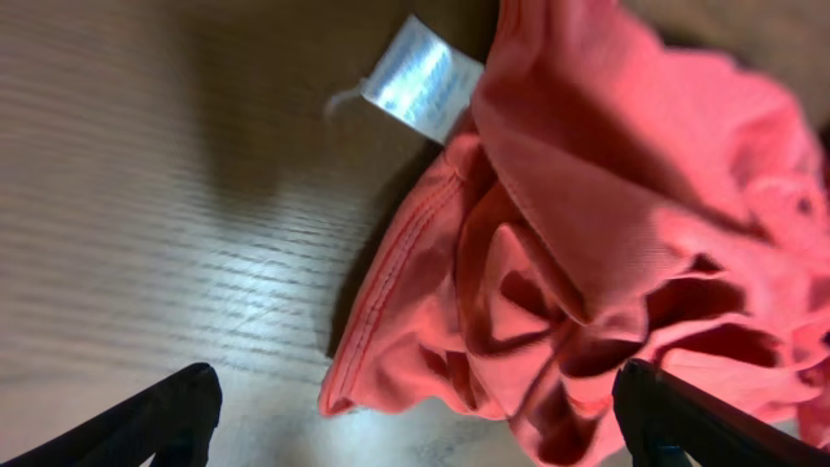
- the white label @ (424,77) separation from fingertips: 11.1 cm
